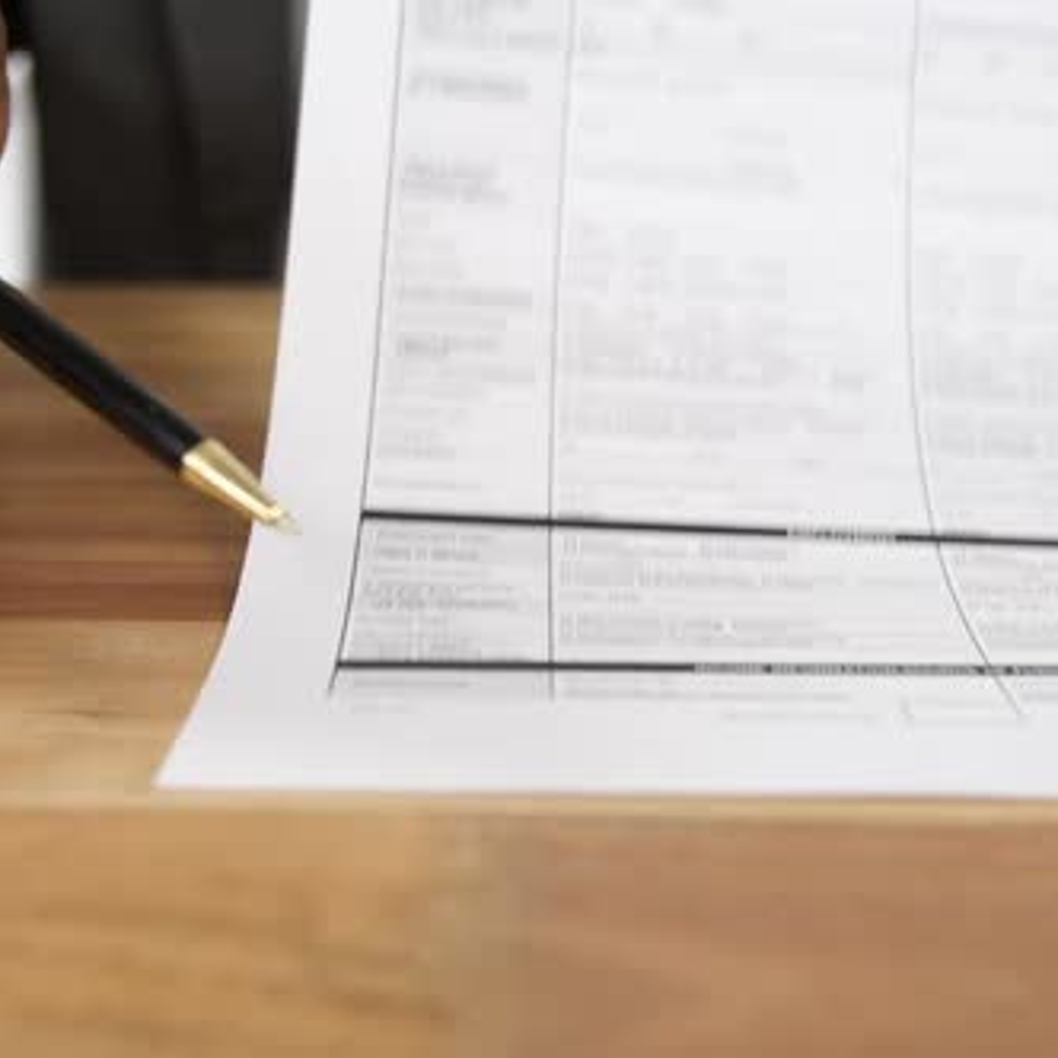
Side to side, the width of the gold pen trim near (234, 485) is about 0.3 in.
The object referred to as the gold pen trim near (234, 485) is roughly 0.9 in long.
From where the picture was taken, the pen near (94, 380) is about 17.9 in away.
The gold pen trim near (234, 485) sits 17.9 in from the camera.
